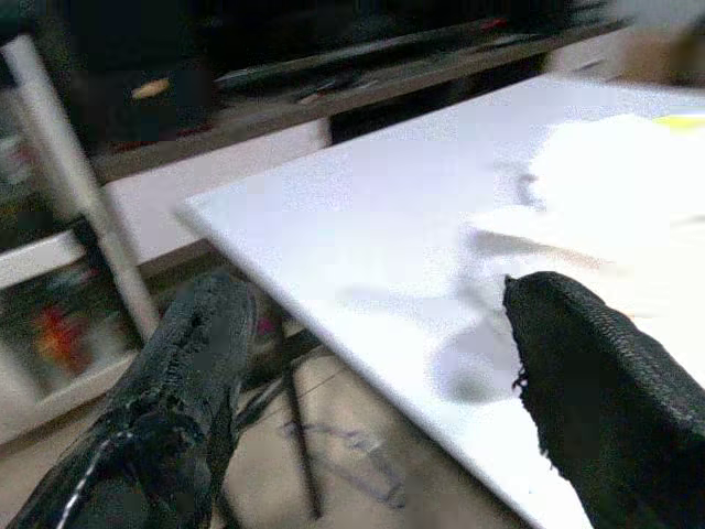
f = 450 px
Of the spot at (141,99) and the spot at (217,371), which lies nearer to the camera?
the spot at (217,371)
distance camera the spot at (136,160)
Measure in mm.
942 mm
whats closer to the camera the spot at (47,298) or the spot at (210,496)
the spot at (210,496)
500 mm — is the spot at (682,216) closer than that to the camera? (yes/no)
yes
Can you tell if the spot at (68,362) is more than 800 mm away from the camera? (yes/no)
yes
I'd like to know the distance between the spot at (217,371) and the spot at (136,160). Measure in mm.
998 mm
